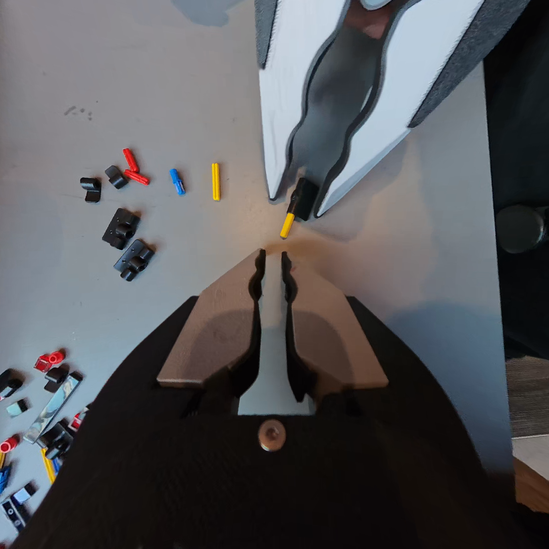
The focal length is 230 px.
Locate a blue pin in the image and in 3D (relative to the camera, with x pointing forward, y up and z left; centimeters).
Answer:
(177, 181), at (14.8, 5.9, 6.2)

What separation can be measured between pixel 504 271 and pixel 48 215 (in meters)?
0.312

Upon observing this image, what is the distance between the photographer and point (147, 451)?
47 millimetres

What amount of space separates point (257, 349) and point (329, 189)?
0.098 m

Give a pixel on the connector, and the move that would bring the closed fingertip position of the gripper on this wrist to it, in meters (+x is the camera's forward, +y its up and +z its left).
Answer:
(306, 196), offset (-0.001, 0.036, -0.021)

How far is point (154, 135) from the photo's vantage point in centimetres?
15.3

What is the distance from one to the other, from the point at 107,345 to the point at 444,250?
9.25 inches

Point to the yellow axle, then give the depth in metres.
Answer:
(216, 181), 0.150 metres

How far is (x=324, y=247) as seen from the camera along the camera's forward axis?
157 mm

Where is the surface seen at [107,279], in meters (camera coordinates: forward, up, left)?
(0.151, -0.003, 0.109)

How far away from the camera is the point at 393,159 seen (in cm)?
15.9

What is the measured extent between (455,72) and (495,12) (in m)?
0.016

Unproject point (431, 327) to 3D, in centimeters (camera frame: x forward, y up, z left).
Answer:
(15.8, -3.6, -10.8)

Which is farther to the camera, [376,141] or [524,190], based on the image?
[524,190]

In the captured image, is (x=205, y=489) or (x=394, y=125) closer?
(x=205, y=489)

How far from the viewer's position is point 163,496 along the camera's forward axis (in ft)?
0.137

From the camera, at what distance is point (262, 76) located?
10.4 centimetres

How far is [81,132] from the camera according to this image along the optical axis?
0.151m

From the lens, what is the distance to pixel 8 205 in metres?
0.148
